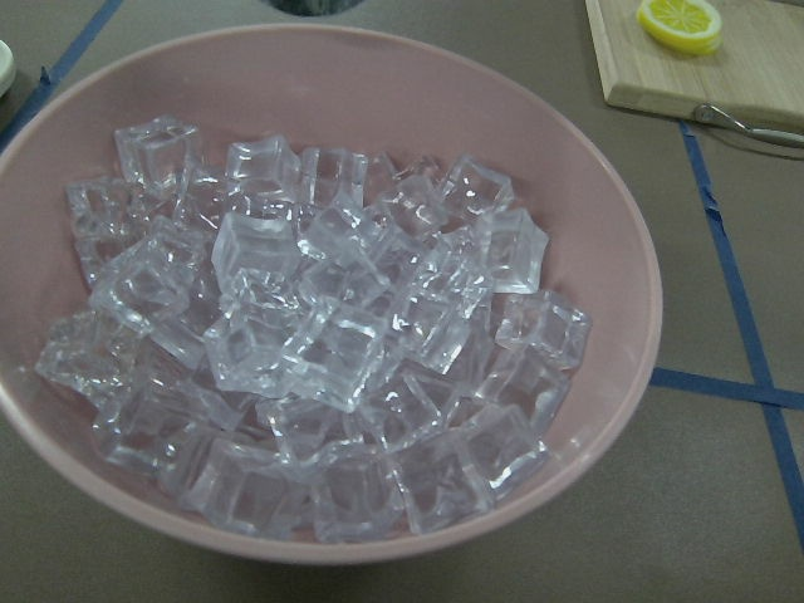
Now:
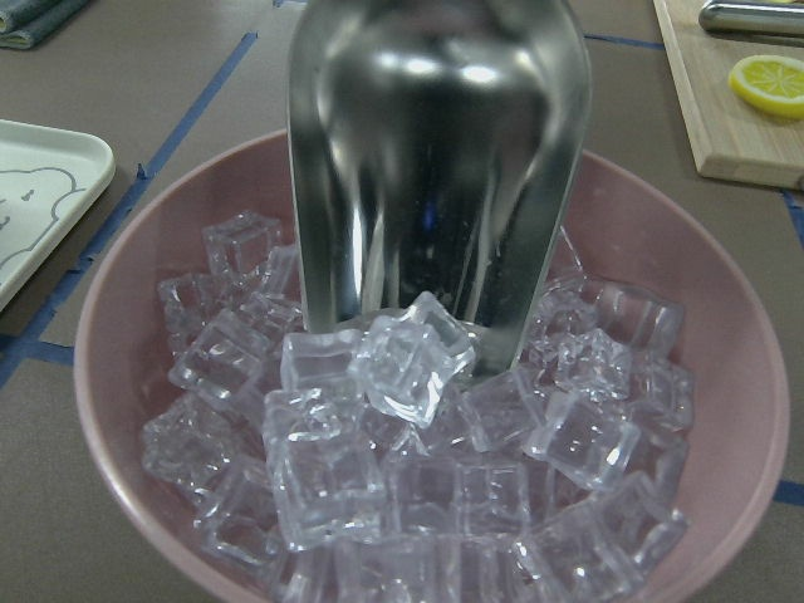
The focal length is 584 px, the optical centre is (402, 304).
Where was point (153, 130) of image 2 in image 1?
[57, 33]
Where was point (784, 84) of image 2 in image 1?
[686, 20]
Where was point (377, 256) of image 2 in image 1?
moved
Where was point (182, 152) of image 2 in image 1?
[90, 58]
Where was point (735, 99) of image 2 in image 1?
[642, 33]
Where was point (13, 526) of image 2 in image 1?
out of view
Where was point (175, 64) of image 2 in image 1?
out of view
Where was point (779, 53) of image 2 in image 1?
out of view
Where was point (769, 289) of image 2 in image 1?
[661, 208]
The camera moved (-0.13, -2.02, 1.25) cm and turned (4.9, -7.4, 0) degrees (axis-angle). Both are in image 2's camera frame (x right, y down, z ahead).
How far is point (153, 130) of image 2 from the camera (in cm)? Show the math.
Same point in image 1: (57, 33)
Lens distortion: small
Corrected for the turn = (57, 33) rotated by (-4.9, 7.4, 0) degrees = (161, 106)
Disparity in y = 106 − 130 = -24 px
Pixels from centre = 106 − 304 = -198 px
Depth = (focal length × move down − pixels from centre × move ahead) / disparity = (584 × (-2.02) − (-198) × 1.25) / (-24) = (-1179.68 − (-247.5)) / (-24) = -932.18 / (-24) = 38.8 cm
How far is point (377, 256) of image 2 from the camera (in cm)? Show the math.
Same point in image 1: it moved, so can't triangulate
Depth ≈ 19.5 cm
